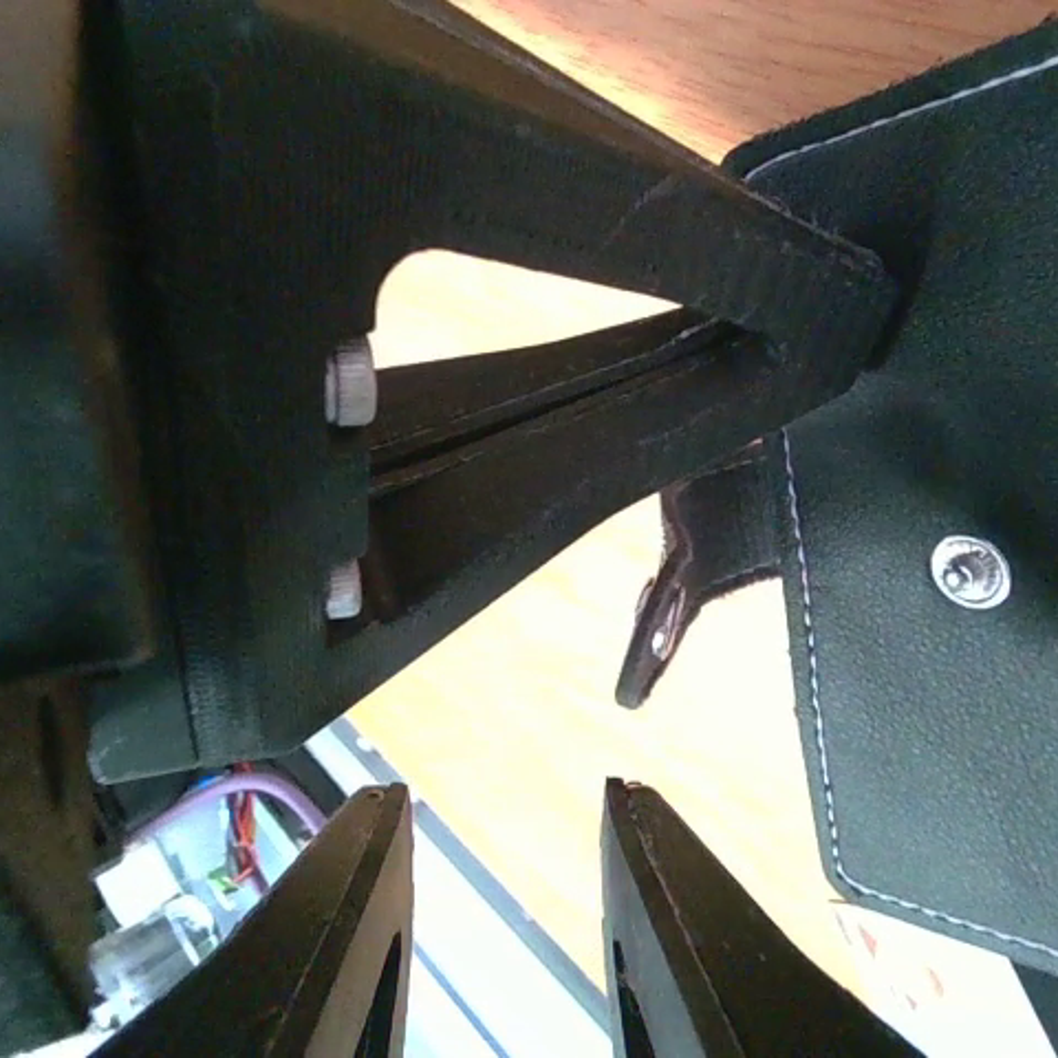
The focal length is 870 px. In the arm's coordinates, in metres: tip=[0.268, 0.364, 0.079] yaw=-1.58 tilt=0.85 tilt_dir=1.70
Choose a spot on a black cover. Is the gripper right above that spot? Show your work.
Black cover: at (1008, 754)
Going straight down, the gripper lands at: (761, 642)
Error right in the picture ≈ 0.033 m
Error up in the picture ≈ 0.002 m
Picture right, in the arm's axes = (cos(yaw), sin(yaw)) = (cos(-1.58), sin(-1.58)) = (-0.009, -1.000)
Picture up, in the arm's axes = (-sin(yaw), cos(yaw)) = (1.000, -0.009)
Move = error right × picture right + error up × picture up = 0.033 × (-0.009, -1.000) + 0.002 × (1.000, -0.009) = (0.002, -0.033) m
New position = tip + move = (0.268, 0.364) + (0.002, -0.033) = (0.270, 0.331) m
Distance to move = √(0.002² + (-0.033)²) = 0.033 m
Lined up (within 0.02 m)? 0.033 ≥ 0.02, so no
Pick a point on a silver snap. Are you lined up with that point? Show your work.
Silver snap: at (970, 571)
Going straight down, the gripper lands at: (761, 642)
Error right in the picture ≈ 0.022 m
Error up in the picture ≈ 0.023 m
Picture right, in the arm's axes = (cos(yaw), sin(yaw)) = (cos(-1.58), sin(-1.58)) = (-0.009, -1.000)
Picture up, in the arm's axes = (-sin(yaw), cos(yaw)) = (1.000, -0.009)
Move = error right × picture right + error up × picture up = 0.022 × (-0.009, -1.000) + 0.023 × (1.000, -0.009) = (0.023, -0.022) m
New position = tip + move = (0.268, 0.364) + (0.023, -0.022) = (0.291, 0.342) m
Distance to move = √(0.023² + (-0.022)²) = 0.032 m
Lined up (within 0.02 m)? 0.032 ≥ 0.02, so no
